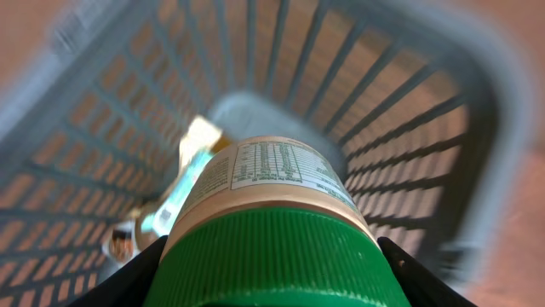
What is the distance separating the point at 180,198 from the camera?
33.3cm

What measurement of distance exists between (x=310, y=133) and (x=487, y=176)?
27.5 centimetres

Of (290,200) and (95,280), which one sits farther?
(95,280)

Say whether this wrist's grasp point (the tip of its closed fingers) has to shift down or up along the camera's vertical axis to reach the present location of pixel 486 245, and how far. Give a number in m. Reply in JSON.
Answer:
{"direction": "down", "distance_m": 0.020}

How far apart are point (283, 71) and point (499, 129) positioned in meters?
0.231

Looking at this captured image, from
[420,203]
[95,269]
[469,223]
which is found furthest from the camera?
[95,269]

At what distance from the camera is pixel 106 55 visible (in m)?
0.201

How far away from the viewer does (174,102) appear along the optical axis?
0.324 meters

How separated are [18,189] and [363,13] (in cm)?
28.8

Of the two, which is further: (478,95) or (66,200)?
(66,200)

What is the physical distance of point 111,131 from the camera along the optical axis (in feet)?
0.814

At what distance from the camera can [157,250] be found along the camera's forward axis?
7.5 cm

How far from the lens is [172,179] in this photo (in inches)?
15.42

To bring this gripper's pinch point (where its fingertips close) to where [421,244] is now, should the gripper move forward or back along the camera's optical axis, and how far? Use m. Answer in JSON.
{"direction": "forward", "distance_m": 0.099}

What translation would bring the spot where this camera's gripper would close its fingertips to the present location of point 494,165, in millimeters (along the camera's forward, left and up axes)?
(79, -142, 26)

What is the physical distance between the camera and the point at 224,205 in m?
0.070

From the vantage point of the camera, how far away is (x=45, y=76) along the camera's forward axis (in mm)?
174

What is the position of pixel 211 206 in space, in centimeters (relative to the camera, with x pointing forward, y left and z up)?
(7.2, 1.6, -1.4)

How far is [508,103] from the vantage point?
0.612ft

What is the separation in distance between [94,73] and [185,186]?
170mm

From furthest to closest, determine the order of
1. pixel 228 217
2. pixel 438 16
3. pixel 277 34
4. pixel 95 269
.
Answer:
pixel 95 269 > pixel 277 34 > pixel 438 16 > pixel 228 217

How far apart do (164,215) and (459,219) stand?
292 millimetres

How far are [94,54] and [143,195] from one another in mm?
220

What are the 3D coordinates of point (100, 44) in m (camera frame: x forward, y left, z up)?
(0.193, 0.121, 0.077)

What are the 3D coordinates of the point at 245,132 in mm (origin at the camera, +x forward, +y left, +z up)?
(426, 42, 33)

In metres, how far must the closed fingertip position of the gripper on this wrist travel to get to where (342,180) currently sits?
0.331

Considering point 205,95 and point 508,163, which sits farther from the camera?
point 205,95
